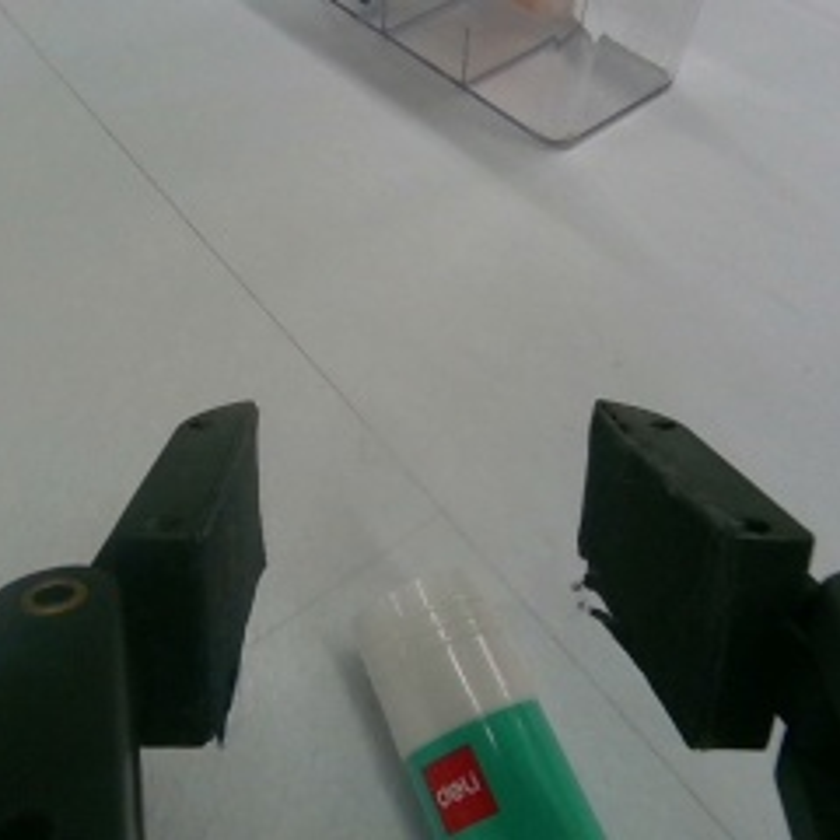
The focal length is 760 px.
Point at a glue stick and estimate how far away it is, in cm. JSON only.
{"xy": [495, 778], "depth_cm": 11.7}
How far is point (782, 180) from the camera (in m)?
0.225
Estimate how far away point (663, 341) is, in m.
0.193
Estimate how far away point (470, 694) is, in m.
0.123
